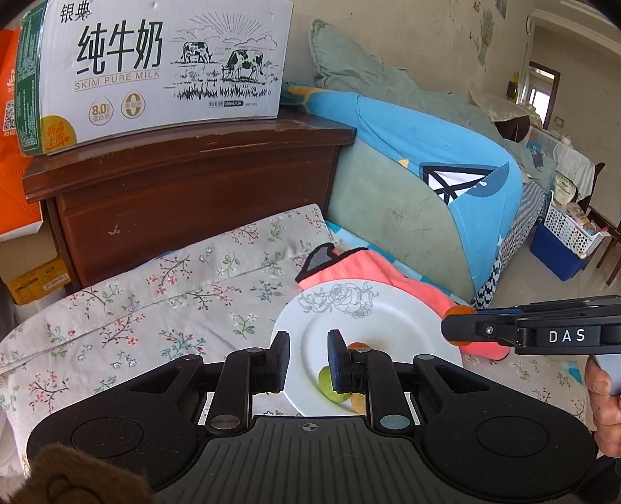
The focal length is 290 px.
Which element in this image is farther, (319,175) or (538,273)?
(538,273)

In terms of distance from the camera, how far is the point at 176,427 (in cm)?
5.5

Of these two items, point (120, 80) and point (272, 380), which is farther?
point (120, 80)

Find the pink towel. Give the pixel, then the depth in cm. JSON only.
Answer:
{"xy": [349, 268], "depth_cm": 37.0}

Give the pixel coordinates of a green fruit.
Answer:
(330,388)

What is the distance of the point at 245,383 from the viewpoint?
7.9 centimetres

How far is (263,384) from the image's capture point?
3.98 inches

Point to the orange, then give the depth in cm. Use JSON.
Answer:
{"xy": [460, 310], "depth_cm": 18.7}

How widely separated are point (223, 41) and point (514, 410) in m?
0.43

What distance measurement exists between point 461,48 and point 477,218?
61.74 inches

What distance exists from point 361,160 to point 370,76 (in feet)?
1.46

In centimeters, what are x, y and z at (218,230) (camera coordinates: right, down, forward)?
(-13.0, -5.2, 39.0)

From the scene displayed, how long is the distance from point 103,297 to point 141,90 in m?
0.24

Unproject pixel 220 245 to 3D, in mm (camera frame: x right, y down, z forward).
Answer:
(-118, -29, 362)

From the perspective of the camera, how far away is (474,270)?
38.5 cm

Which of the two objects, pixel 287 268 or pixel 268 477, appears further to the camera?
pixel 287 268

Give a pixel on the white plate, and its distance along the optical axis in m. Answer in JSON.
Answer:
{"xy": [388, 322], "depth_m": 0.323}

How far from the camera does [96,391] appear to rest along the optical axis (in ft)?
0.65

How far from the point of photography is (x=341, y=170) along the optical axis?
510mm

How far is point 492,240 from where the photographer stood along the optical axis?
354mm

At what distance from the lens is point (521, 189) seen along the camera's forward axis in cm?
31.6
